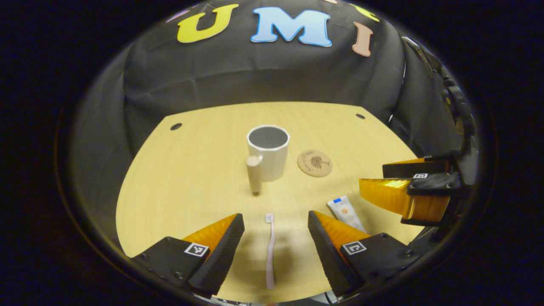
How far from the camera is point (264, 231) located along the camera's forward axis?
215 millimetres

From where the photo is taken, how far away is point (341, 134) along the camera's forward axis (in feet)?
1.453

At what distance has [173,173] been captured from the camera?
0.297 meters

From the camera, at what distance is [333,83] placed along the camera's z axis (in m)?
0.578

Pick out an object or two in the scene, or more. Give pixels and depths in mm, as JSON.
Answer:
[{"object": "white cup", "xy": [269, 157], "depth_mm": 241}, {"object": "toothpaste", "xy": [344, 212], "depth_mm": 229}, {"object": "toothbrush", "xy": [270, 250], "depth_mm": 180}, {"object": "round coaster", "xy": [315, 163], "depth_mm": 336}, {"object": "desktop", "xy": [178, 199], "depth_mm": 244}]

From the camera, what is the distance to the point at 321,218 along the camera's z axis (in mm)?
118

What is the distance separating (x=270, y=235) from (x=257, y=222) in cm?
3.9

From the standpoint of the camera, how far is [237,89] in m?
0.564

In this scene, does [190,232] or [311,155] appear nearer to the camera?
[190,232]

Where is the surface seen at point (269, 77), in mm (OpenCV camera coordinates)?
(-14, -421, 540)

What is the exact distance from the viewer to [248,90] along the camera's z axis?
1.897 ft

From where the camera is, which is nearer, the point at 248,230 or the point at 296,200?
the point at 248,230

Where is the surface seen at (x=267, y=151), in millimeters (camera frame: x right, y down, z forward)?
(-8, -9, 229)

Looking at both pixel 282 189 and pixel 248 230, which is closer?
pixel 248 230

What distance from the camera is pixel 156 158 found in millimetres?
332

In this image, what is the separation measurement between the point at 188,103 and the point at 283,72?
516mm

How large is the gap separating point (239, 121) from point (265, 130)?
0.801 feet

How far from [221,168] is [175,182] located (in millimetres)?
133
